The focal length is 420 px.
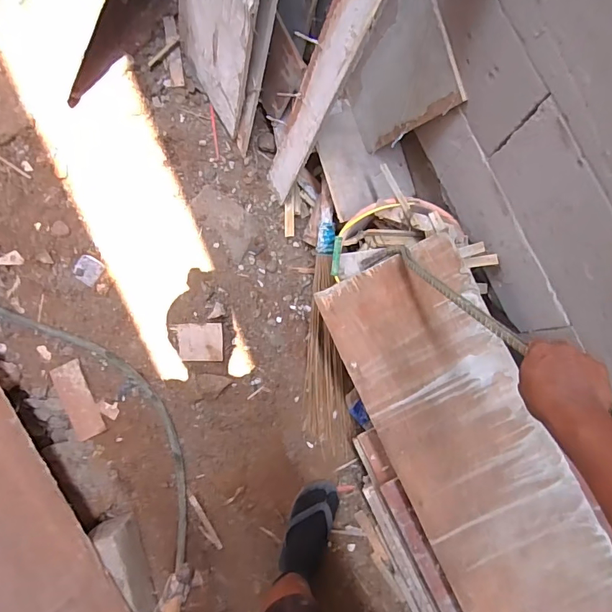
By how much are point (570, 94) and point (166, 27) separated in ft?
3.700

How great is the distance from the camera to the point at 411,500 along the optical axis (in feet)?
2.919

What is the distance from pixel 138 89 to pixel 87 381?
2.821 ft

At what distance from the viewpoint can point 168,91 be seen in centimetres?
125.5

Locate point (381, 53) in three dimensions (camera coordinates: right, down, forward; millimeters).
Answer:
(165, -547, 922)

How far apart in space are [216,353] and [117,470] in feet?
1.487

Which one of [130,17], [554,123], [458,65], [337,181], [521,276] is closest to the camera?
[554,123]

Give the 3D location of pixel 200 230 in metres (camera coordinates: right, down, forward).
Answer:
(-0.304, -0.219, 1.226)

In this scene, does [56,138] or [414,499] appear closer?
[414,499]

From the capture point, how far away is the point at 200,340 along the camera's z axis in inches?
48.07

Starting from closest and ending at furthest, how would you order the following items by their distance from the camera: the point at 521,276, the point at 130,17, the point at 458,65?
the point at 458,65 → the point at 521,276 → the point at 130,17

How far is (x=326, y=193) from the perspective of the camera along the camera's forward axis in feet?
3.631

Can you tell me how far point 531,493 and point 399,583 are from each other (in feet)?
1.749

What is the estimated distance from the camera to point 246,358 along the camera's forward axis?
48.49 inches

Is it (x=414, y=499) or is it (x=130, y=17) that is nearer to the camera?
(x=414, y=499)

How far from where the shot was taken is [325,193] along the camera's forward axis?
3.648ft

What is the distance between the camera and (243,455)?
1.250m

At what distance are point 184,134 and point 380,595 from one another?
1454 mm

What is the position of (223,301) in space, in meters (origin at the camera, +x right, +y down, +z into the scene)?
(-0.236, -0.013, 1.226)

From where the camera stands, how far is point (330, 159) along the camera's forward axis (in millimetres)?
1040

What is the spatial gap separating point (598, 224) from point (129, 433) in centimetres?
124.6

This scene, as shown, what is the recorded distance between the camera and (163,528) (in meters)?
1.306

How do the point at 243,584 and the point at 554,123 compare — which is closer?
the point at 554,123
